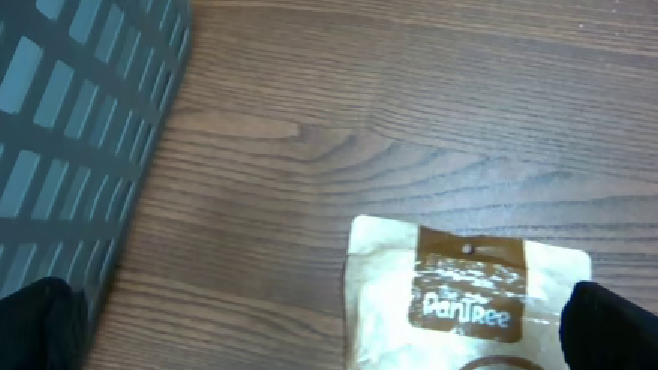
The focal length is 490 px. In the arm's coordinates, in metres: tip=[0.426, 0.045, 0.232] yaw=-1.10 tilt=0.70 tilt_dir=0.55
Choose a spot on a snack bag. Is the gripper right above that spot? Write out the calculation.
Snack bag: pixel (456, 298)
Spot straight below the gripper: (330, 272)
Error right in the picture ≈ 0.082 m
Error up in the picture ≈ -0.016 m
Picture right, in the arm's axes = (cos(yaw), sin(yaw)) = (cos(-1.10), sin(-1.10)) = (0.454, -0.891)
Picture up, in the arm's axes = (-sin(yaw), cos(yaw)) = (0.891, 0.454)
Move = error right × picture right + error up × picture up = 0.082 × (0.454, -0.891) + (-0.016) × (0.891, 0.454) = (0.023, -0.080) m
Target = tip + move = (0.426, 0.045) + (0.023, -0.080) = (0.449, -0.035) m
Distance to move = √(0.023² + (-0.080)²) = 0.083 m
Lined up (within 0.02 m)? 0.083 ≥ 0.02, so no
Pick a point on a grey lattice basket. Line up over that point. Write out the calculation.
Grey lattice basket: pixel (11, 14)
Spot straight below the gripper: (330, 272)
Error right in the picture ≈ -0.103 m
Error up in the picture ≈ 0.088 m
Picture right, in the arm's axes = (cos(yaw), sin(yaw)) = (cos(-1.10), sin(-1.10)) = (0.454, -0.891)
Picture up, in the arm's axes = (-sin(yaw), cos(yaw)) = (0.891, 0.454)
Move = error right × picture right + error up × picture up = -0.103 × (0.454, -0.891) + 0.088 × (0.891, 0.454) = (0.032, 0.132) m
Target = tip + move = (0.426, 0.045) + (0.032, 0.132) = (0.458, 0.177) m
Distance to move = √(0.032² + 0.132²) = 0.136 m
Already lined up (within 0.02 m)? 0.136 ≥ 0.02, so no
